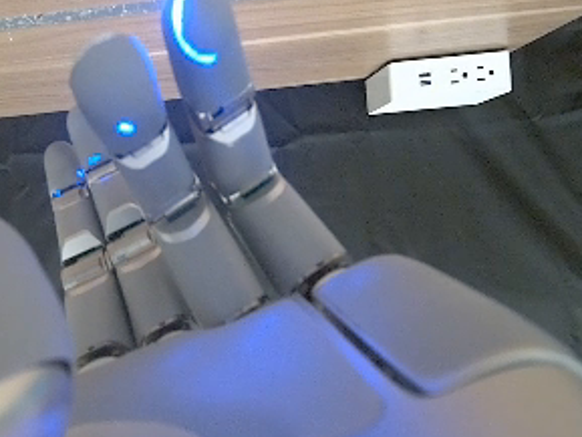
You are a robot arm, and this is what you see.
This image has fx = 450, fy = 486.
- Please determine whether the surface at column 347, row 61 is closer to the camera than the surface at column 444, row 184. Write 1 for yes and 0 for no.
- 1
- distance from the surface at column 444, row 184 to the surface at column 444, row 270, in millimeters?
- 104 mm
- Check whether the distance from the camera to the surface at column 444, row 270 exceeds 300 mm. Write 1 for yes and 0 for no.
- 1
- How far does the surface at column 393, row 146 lie from the point of view of this shot, in millimeters?
- 664 mm
- What's the depth to the surface at column 458, row 226, in millimeters?
- 663 mm
- So how far away from us is the surface at column 474, row 131 in this picture, in millimeters?
- 678 mm
